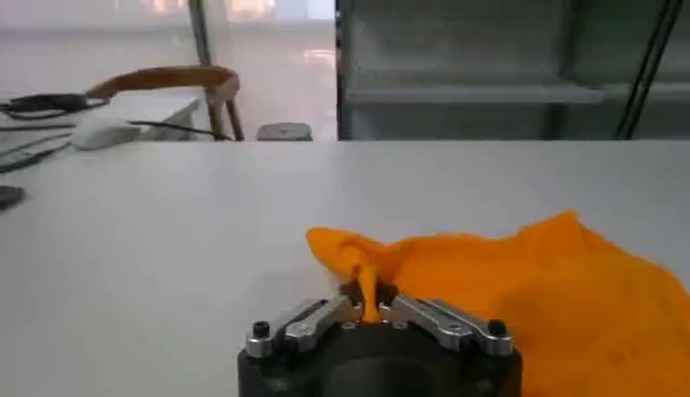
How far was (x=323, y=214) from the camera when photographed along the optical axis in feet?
1.305

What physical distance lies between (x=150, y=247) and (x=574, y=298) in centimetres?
36.8

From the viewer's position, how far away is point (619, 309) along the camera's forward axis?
0.826 ft

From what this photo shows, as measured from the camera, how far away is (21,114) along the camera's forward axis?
76.7 centimetres

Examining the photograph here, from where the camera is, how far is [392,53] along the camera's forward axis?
1.507 metres

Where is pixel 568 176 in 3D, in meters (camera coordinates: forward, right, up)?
(0.475, 0.299, 0.036)

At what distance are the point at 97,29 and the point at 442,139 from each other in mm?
1752

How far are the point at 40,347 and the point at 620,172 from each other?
0.653 metres

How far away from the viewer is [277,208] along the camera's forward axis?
0.409 metres

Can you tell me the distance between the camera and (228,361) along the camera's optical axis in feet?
0.762

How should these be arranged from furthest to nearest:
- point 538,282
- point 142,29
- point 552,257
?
point 142,29, point 552,257, point 538,282

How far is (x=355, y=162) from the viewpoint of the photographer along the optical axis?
0.525 meters

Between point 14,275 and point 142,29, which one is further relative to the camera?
point 142,29

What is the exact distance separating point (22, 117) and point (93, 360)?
0.790 metres

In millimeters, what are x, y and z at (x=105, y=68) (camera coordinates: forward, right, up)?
(1806, -1235, 689)

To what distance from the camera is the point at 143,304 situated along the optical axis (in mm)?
278

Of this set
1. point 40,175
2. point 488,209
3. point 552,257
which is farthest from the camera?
point 40,175

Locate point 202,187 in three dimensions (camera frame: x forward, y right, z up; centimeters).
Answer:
(45.9, -18.6, 2.0)

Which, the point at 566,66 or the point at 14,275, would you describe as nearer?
the point at 14,275

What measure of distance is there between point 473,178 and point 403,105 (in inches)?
46.76

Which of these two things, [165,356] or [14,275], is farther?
[14,275]

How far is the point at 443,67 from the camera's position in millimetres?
1525

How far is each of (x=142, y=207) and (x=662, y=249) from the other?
1.778 feet
